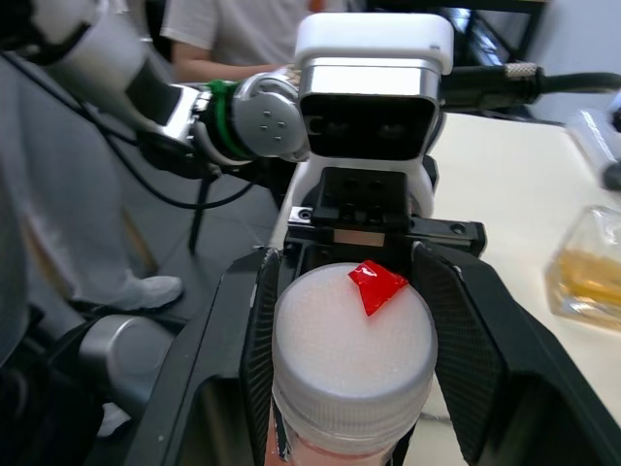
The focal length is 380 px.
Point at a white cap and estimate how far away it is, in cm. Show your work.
Position in the image: (355, 339)
Opposite edges: (274, 364), (435, 364)
Size in pixels = 435 − 274 = 161 px
Real size ≈ 3.4 cm
Depth = focal length × real size ÷ size in pixels = 380 × 3.4 ÷ 161 = 8.0 cm
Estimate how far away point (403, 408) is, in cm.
7.9
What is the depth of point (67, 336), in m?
0.378
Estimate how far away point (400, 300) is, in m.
0.088
